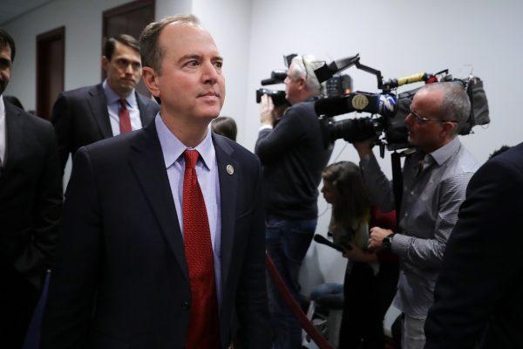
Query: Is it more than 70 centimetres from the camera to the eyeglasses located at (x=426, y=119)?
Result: yep
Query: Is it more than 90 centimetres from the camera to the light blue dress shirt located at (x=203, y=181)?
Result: yep
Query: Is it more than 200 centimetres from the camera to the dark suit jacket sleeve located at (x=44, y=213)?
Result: nope
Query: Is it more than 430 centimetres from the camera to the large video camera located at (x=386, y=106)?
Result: nope
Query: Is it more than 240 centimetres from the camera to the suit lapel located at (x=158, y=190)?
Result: nope
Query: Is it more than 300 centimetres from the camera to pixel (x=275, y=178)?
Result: nope
